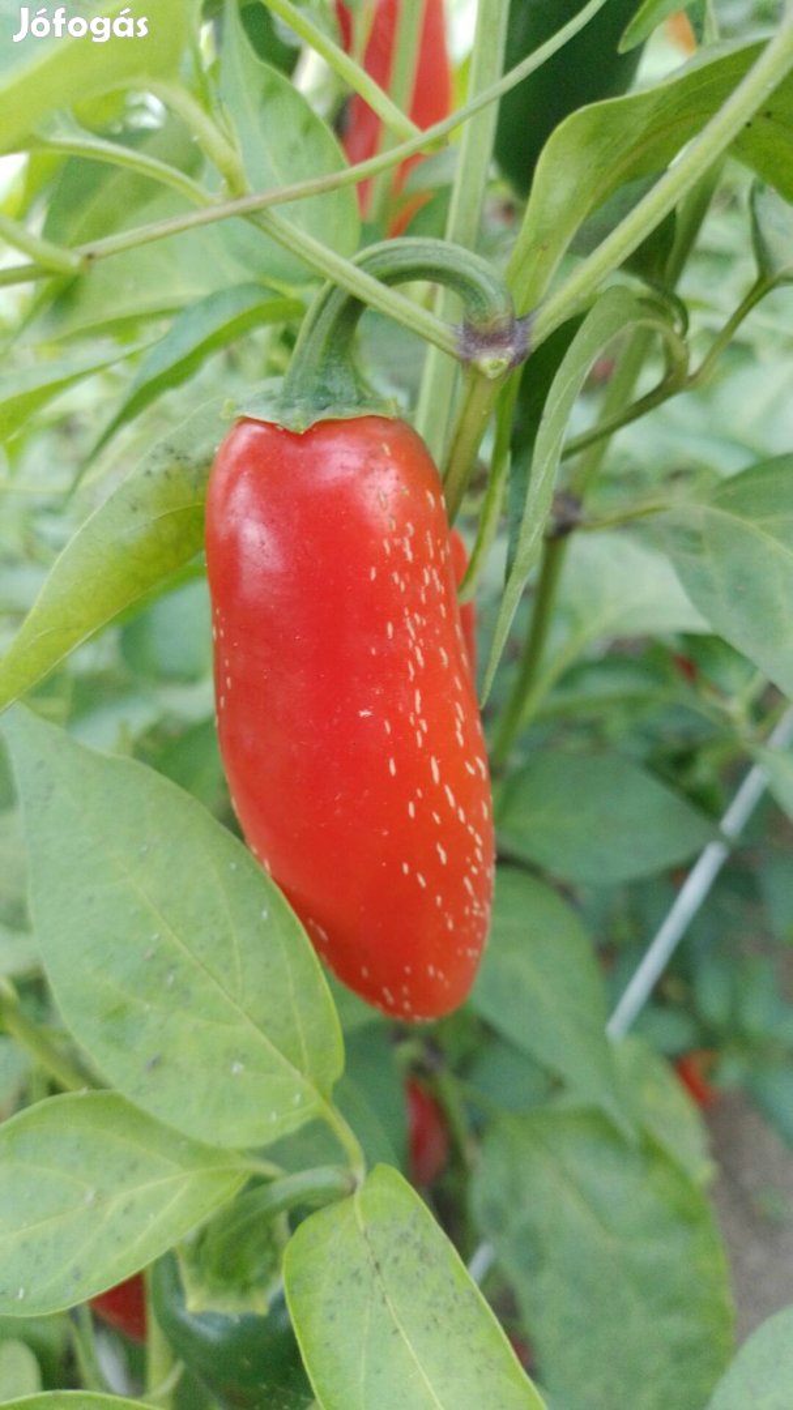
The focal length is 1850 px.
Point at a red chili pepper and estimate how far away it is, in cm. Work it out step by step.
Pixel: (354, 703)
Endpoints: (303, 432), (409, 1020)
Apparent span = sqrt((409 - 303)^2 + (1020 - 432)^2) = 597 px
True span: about 8.1 cm
Depth = focal length * true span / apparent span = 1850 * 8.1 / 597 = 25.1 cm
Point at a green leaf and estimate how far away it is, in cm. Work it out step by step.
Pixel: (555, 441)
Endpoints: (482, 695), (614, 289)
Apparent span = sqrt((614 - 482)^2 + (695 - 289)^2) = 427 px
True span: about 5.2 cm
Depth = focal length * true span / apparent span = 1850 * 5.2 / 427 = 22.5 cm
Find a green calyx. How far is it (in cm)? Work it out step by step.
Pixel: (341, 315)
Endpoints: (246, 410), (499, 281)
Apparent span = sqrt((499 - 246)^2 + (410 - 281)^2) = 284 px
True span: about 3.8 cm
Depth = focal length * true span / apparent span = 1850 * 3.8 / 284 = 24.8 cm
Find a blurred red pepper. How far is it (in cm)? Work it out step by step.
Pixel: (425, 1133)
Endpoints: (414, 1077), (430, 1183)
Apparent span = sqrt((430 - 414)^2 + (1183 - 1077)^2) = 107 px
True span: about 2.7 cm
Depth = focal length * true span / apparent span = 1850 * 2.7 / 107 = 46.7 cm
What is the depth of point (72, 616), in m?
0.24
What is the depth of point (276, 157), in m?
0.27
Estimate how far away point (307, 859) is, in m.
0.26
